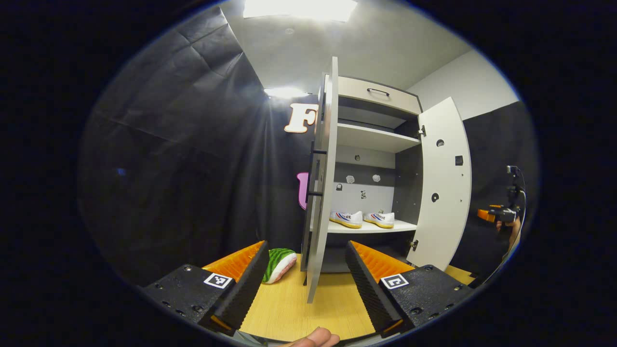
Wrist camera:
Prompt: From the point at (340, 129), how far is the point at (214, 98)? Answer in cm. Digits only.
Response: 59.8

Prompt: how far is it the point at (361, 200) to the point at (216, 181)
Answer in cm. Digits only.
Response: 78.4

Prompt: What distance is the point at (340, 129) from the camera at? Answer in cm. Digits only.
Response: 60.4

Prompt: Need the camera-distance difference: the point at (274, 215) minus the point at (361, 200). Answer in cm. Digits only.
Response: 24.6

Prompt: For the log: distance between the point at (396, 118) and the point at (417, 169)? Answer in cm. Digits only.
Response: 34.5

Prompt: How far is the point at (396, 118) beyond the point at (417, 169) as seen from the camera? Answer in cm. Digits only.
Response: 9.7

